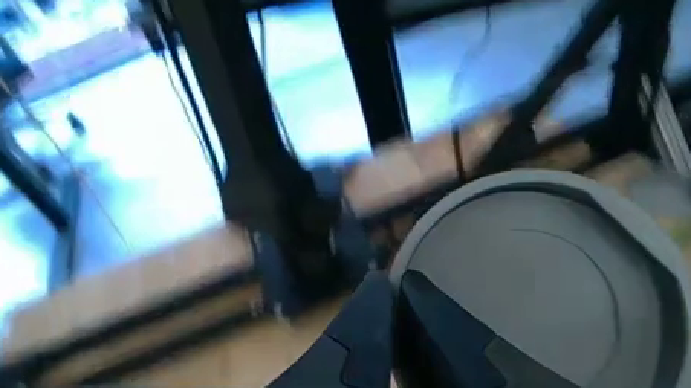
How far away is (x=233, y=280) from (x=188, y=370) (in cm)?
10.4

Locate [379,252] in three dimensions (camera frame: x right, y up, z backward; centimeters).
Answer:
(3.6, -6.3, -52.9)

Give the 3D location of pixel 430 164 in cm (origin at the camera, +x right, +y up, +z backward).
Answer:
(10.1, 3.5, -59.5)

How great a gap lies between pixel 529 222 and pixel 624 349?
0.037 meters

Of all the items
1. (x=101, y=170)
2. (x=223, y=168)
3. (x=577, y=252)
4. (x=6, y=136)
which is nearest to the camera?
(x=577, y=252)

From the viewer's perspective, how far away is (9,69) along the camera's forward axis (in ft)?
6.062

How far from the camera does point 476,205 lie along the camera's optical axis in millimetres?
122

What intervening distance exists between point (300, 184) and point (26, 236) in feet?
7.113

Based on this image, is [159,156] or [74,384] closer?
[74,384]

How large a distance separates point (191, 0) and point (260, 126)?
0.351 ft

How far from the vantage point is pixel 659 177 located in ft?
1.448

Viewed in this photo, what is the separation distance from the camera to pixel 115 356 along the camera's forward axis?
0.517 m

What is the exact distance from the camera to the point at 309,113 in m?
2.089

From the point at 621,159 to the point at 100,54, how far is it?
266.8 cm

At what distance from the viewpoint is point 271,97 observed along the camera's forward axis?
425mm

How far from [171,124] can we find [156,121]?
10.1cm

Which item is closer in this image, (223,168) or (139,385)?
(223,168)

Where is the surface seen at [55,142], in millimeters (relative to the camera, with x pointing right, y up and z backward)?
(-1391, 244, -2352)

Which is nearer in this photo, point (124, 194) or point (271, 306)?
point (271, 306)

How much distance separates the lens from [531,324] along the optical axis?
120 mm

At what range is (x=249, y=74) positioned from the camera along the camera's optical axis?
0.380 meters

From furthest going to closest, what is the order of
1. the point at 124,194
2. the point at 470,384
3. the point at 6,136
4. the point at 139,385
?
the point at 124,194, the point at 6,136, the point at 139,385, the point at 470,384

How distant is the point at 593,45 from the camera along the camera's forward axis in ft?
1.423
